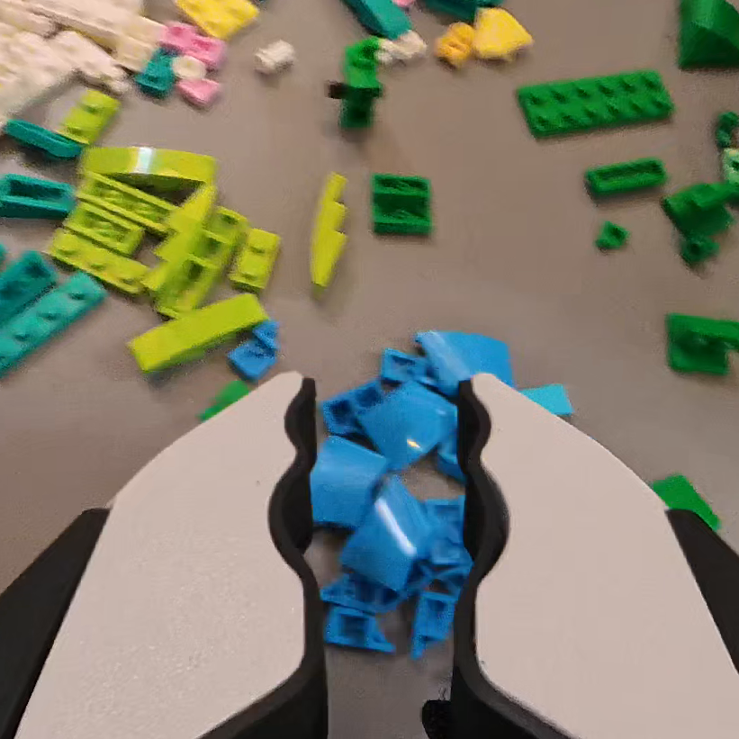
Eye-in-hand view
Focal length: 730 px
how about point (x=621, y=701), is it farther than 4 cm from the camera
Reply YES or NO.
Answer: YES
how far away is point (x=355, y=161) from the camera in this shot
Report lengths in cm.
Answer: 21
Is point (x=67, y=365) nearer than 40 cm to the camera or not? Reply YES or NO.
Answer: YES
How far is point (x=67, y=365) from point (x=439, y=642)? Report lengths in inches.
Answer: 4
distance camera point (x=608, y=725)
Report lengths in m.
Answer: 0.06
